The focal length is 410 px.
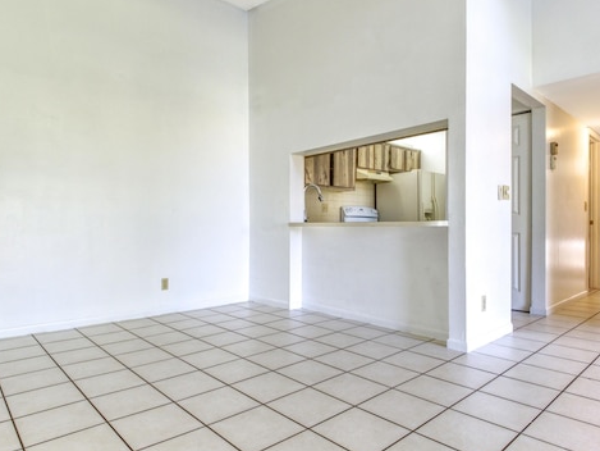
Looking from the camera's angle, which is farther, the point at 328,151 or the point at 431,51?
the point at 328,151

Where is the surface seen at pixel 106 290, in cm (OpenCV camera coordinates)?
(-169, 56, 356)

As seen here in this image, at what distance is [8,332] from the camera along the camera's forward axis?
10.0 feet

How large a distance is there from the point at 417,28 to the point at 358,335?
238 centimetres

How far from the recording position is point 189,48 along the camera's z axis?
13.3 ft

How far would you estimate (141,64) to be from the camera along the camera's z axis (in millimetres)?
3713

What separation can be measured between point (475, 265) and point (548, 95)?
7.17ft

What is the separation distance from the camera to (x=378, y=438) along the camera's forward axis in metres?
1.70

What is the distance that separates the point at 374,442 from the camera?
1.67 meters

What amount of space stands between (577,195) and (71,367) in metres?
5.32

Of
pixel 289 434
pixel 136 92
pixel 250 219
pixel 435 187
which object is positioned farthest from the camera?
pixel 435 187

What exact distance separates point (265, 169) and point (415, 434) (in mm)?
3155

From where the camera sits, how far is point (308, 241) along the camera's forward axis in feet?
13.6

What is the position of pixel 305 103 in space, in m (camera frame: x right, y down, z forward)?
(0.05, -1.19, 3.96)

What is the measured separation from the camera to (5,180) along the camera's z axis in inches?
119

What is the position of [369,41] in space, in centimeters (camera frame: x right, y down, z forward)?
(58, -154, 341)

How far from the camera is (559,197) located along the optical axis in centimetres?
434

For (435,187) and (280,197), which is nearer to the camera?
(280,197)

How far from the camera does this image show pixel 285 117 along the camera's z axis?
4.17 m

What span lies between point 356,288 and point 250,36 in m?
3.01

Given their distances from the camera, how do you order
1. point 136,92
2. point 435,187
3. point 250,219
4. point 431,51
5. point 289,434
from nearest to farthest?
point 289,434 → point 431,51 → point 136,92 → point 250,219 → point 435,187

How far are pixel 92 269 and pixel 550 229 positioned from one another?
14.2 feet

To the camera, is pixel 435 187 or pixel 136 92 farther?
pixel 435 187
